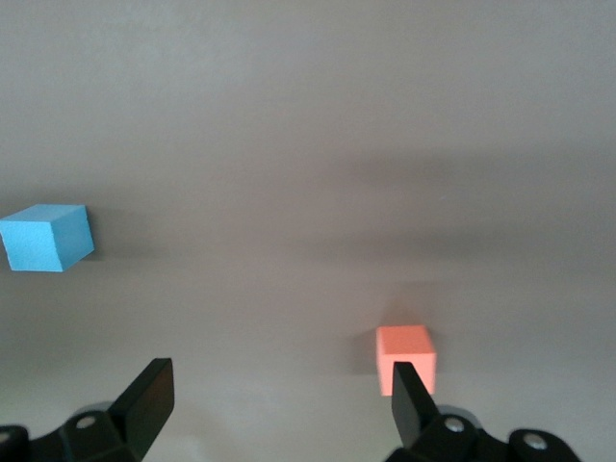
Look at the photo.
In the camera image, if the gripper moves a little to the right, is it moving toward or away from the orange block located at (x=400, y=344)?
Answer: toward
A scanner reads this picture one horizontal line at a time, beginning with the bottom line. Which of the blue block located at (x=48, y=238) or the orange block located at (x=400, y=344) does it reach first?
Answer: the orange block
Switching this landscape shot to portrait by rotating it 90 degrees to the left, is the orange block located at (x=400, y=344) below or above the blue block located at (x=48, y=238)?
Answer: above
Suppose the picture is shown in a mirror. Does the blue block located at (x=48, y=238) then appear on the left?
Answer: no
